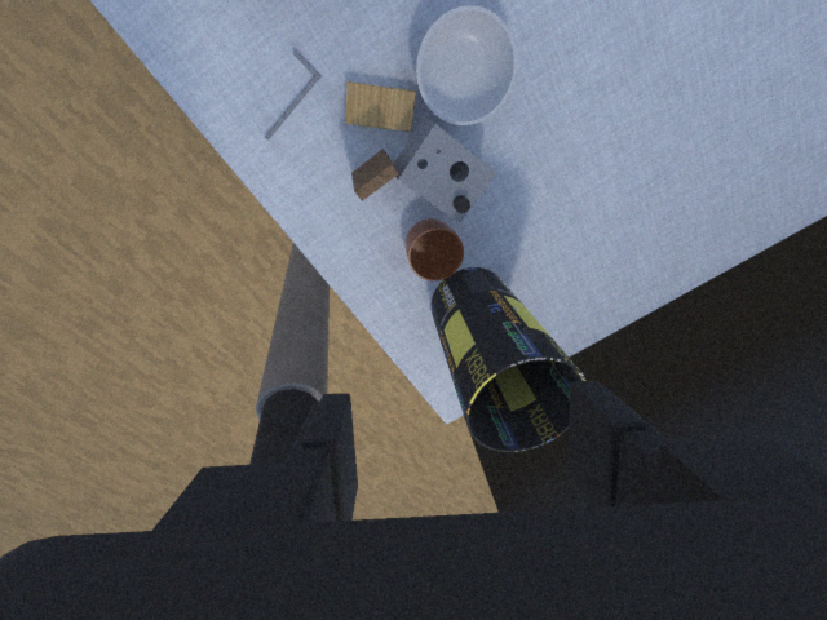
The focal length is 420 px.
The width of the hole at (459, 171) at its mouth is 19 mm.
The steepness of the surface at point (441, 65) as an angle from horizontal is 2°.
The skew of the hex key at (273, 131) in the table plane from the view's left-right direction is 44°.
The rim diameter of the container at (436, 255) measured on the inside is 57 mm.
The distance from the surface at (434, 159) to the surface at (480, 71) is 98 mm.
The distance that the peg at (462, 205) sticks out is 9 mm.
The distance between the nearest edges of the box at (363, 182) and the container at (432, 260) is 71 mm.
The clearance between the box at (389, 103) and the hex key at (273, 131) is 23 mm.
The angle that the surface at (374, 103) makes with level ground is 0°.
